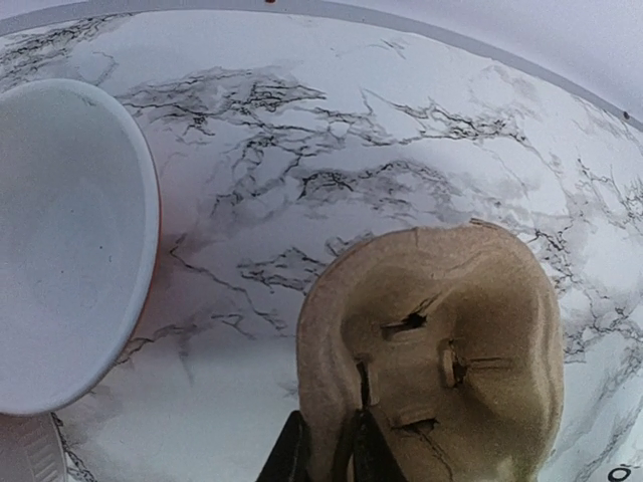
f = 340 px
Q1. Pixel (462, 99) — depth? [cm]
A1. 19.2 centimeters

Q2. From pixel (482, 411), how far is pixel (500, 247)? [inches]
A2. 2.7 inches

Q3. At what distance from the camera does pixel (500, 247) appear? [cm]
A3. 11.6 centimeters

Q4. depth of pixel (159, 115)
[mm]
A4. 150 millimeters

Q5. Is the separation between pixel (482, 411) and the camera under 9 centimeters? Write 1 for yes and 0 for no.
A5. 0

